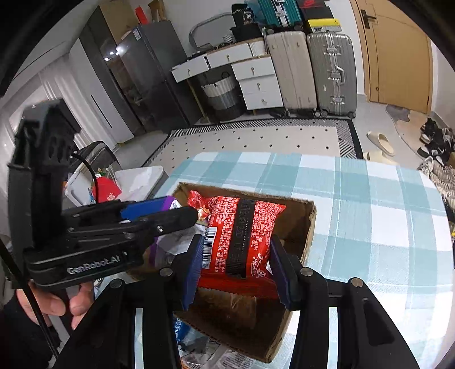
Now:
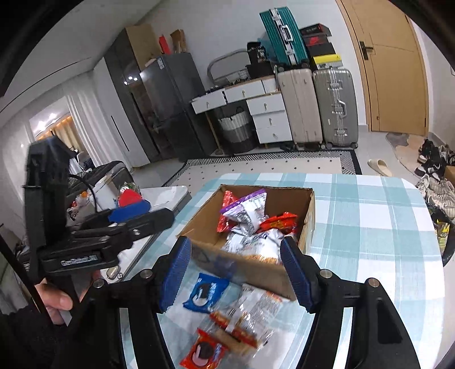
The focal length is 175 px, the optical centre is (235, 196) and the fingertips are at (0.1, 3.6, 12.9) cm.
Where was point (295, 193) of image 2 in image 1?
[292, 205]
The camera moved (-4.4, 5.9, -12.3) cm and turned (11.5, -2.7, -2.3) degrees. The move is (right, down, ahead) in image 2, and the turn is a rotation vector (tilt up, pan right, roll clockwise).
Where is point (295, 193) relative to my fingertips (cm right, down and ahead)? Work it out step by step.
Same point in image 1: (292, 205)
Lens distortion: small
With the camera's turn undone = (292, 205) rotated by (-11.5, 2.7, 2.3) degrees = (302, 244)
Disparity in y = 244 - 193 = 51 px
Pixels from centre = 244 - 196 = 48 px
Depth = (focal length * move down - pixels from centre * move ahead) / disparity = (175 * 5.9 - 48 * (-12.3)) / 51 = (1032.5 - (-590.4)) / 51 = 1622.9 / 51 = 31.8 cm
Right of the camera: about 11.4 cm
Down from the camera: about -0.5 cm
From the fingertips = (right, down, depth) - fingertips = (11.4, -0.5, 31.8) - (0.1, 3.6, 12.9) = (11.3, -4.1, 18.9) cm
Between the fingers? no
